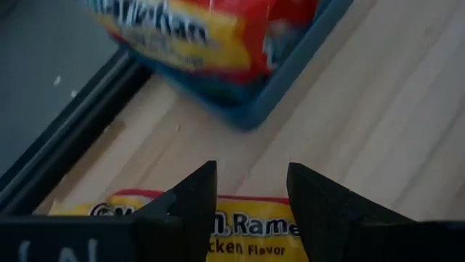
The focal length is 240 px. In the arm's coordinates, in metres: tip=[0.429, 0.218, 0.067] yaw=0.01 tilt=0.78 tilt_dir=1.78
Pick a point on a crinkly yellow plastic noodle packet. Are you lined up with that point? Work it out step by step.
Crinkly yellow plastic noodle packet: pixel (228, 26)
Where the gripper would land, going straight down: (265, 195)
Offset right in the image ≈ -0.004 m
Offset up in the image ≈ 0.051 m
Image right, in the arm's axes = (cos(yaw), sin(yaw)) = (cos(0.01), sin(0.01)) = (1.000, 0.010)
Image up, in the arm's axes = (-sin(yaw), cos(yaw)) = (-0.010, 1.000)
Move = offset right · image right + offset up · image up = -0.004 · (1.000, 0.010) + 0.051 · (-0.010, 1.000) = (-0.005, 0.051) m
Goal = tip + move = (0.429, 0.218) + (-0.005, 0.051) = (0.424, 0.269) m
Distance to move = √((-0.005)² + 0.051²) = 0.051 m
Lined up (within 0.02 m)? 0.051 ≥ 0.02, so no
